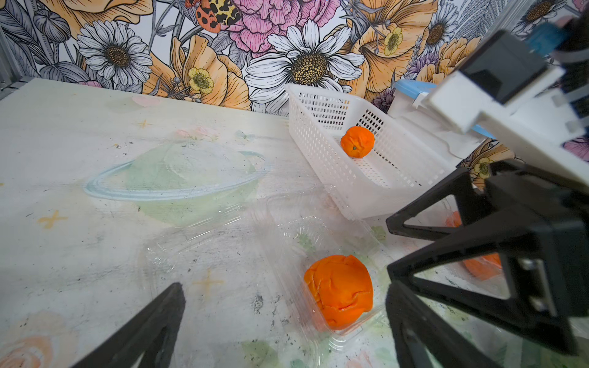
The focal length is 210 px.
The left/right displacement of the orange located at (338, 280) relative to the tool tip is five centimetres right.
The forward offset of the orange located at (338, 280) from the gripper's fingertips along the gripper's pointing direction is eight centimetres.
